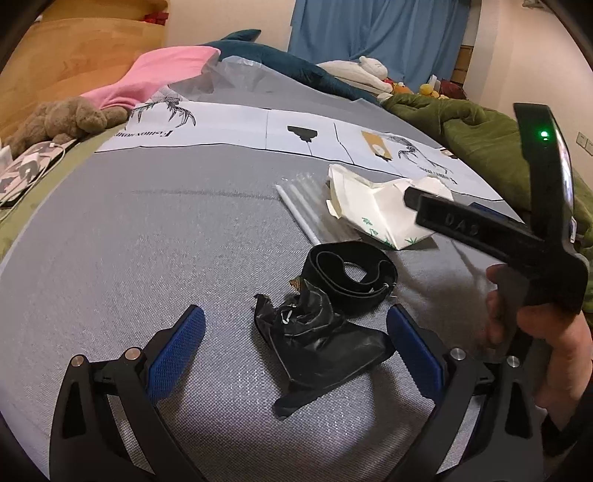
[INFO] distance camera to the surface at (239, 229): 6.8in
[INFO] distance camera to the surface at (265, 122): 14.9in
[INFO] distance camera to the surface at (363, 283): 5.1in
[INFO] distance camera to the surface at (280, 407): 3.4in
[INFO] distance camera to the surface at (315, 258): 5.3in
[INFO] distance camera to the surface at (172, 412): 2.9in
